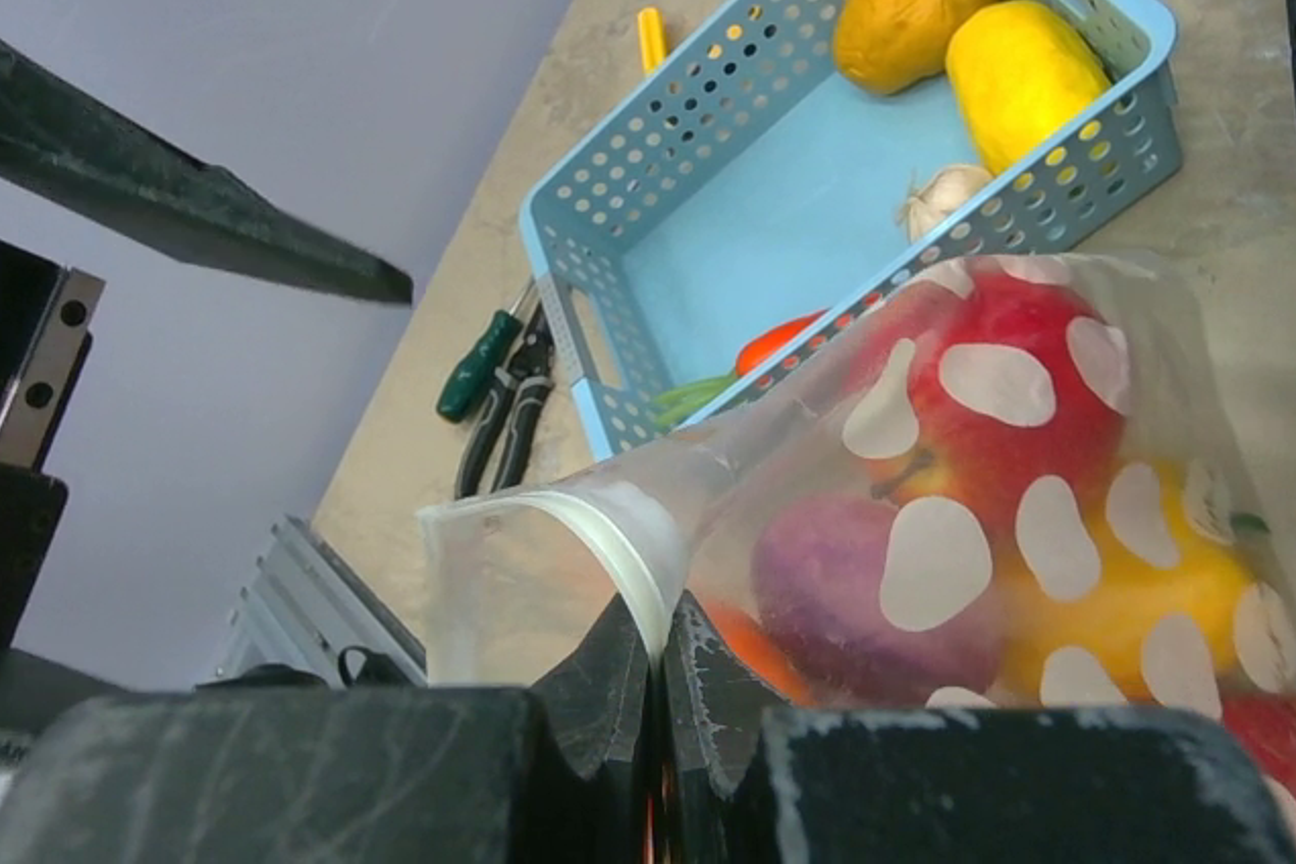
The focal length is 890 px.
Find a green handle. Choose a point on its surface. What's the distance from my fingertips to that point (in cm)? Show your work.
Where the fingertips would meet: at (655, 604), depth ~ 14.6 cm
Green handle: at (465, 390), depth ~ 61.5 cm
Ahead = object depth - fingertip depth = 61.5 - 14.6 = 46.9 cm
Right of the fingertips ~ -13.9 cm
Down from the fingertips ~ -3.3 cm
Straight-line distance = sqrt(ahead**2 + right**2 + down**2) = sqrt(46.9**2 + (-13.9)**2 + (-3.3)**2) = 49.0 cm
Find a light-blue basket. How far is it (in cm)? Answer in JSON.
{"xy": [710, 227], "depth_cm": 54.2}
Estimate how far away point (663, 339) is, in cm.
53.5
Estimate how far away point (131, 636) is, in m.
0.69
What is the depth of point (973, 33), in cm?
40.8
